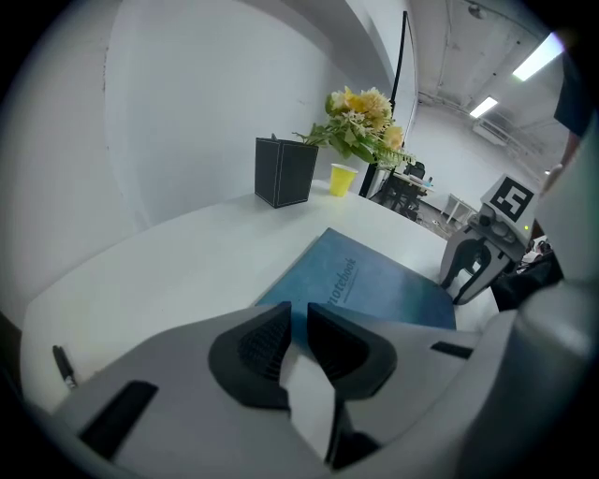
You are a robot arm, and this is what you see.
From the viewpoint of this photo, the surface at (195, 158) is 30.1 centimeters away.
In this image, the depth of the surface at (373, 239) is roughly 23.1 centimeters.
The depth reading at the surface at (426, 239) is 27.4 centimeters.
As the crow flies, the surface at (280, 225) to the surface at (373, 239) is 16.4 centimeters.
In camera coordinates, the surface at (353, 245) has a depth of 19.7 centimeters.
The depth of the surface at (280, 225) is 22.1 centimeters.
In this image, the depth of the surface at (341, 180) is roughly 34.4 centimeters.
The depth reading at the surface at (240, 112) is 31.6 centimeters.
